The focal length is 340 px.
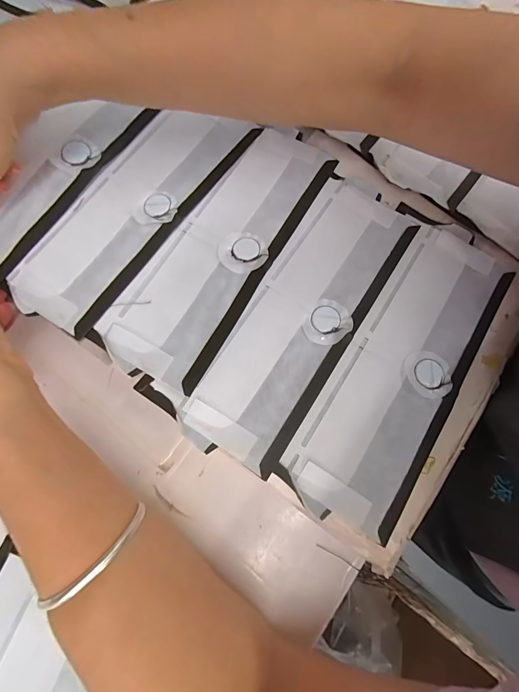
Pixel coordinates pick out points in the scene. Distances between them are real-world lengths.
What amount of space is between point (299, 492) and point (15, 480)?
0.521ft

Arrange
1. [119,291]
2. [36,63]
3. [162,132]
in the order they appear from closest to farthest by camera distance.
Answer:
1. [36,63]
2. [119,291]
3. [162,132]

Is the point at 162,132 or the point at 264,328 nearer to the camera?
the point at 264,328

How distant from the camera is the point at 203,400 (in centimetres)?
23.6

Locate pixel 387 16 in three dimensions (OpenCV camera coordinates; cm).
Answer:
(7.6, -19.7, 18.8)

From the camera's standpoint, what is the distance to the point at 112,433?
25.9 centimetres

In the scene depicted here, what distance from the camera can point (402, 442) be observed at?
9.07 inches

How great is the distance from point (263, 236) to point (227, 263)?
0.037 m

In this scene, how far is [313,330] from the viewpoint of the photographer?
247 millimetres

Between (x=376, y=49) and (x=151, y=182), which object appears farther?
(x=151, y=182)

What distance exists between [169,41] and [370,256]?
189mm

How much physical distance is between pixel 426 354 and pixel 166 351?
0.625 feet

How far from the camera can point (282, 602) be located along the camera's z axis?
23.5 centimetres

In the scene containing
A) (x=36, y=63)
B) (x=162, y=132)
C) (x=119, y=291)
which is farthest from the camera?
(x=162, y=132)

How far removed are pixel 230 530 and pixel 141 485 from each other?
71mm

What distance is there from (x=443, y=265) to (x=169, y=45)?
240mm

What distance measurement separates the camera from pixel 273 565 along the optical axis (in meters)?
0.240

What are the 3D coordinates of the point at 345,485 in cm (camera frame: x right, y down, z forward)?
(5.8, 9.2, 22.4)

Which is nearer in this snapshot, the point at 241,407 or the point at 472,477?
the point at 241,407

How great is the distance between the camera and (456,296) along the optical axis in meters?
0.255

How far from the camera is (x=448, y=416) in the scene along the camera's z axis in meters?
0.233

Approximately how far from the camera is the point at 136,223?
10.29 inches

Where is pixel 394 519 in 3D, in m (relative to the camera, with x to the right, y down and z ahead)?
(0.088, 0.113, 0.219)
